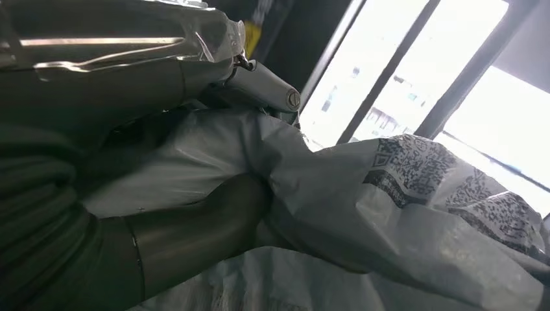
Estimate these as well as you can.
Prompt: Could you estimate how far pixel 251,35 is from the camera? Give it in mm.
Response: About 286 millimetres from the camera.

